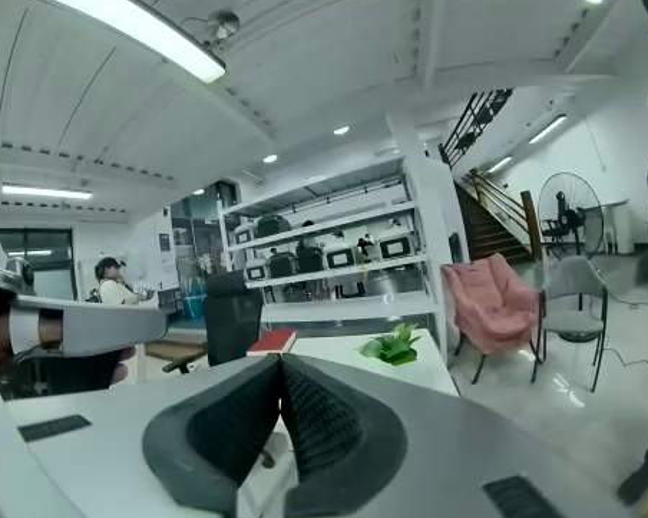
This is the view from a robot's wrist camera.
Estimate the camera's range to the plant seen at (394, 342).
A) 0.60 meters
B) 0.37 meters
A
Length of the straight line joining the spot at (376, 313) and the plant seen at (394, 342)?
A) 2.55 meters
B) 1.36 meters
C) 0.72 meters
B
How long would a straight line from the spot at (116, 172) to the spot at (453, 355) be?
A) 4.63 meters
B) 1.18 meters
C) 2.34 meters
A
